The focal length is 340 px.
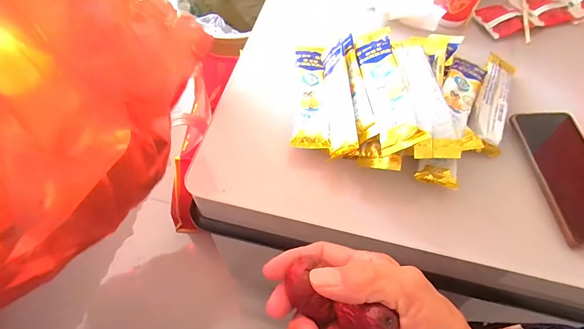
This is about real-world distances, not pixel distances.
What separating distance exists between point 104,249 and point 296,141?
0.982 metres

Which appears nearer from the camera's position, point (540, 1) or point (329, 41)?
point (329, 41)

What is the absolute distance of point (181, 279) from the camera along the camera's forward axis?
1.158 meters

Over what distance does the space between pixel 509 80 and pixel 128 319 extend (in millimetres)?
1187

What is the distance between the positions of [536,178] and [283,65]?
31.8 centimetres

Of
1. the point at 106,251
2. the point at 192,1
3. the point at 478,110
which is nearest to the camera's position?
the point at 478,110

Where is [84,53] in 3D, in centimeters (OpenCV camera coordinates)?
(-18.9, -10.1, 32.3)

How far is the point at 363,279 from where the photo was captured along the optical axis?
0.185 m

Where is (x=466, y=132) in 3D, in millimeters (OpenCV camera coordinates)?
(183, -33, 356)

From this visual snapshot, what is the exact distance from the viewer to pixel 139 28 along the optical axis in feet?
1.132

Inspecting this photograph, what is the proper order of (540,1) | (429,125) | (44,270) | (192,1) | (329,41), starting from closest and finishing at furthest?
(429,125), (44,270), (329,41), (540,1), (192,1)

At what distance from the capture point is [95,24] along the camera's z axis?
1.048ft

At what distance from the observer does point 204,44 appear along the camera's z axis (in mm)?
376

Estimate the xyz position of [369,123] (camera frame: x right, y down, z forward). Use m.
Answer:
(0.078, -0.041, 0.345)

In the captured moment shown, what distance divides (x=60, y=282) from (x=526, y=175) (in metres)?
1.182

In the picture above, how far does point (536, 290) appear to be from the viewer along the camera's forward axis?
342 millimetres

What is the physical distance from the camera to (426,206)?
37.9 centimetres

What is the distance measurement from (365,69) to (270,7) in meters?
0.214

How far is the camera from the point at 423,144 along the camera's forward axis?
32.0 cm

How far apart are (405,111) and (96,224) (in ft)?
1.130

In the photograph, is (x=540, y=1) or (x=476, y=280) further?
(x=540, y=1)

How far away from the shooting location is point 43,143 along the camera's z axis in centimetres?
35.7

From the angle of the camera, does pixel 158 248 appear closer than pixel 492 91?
No
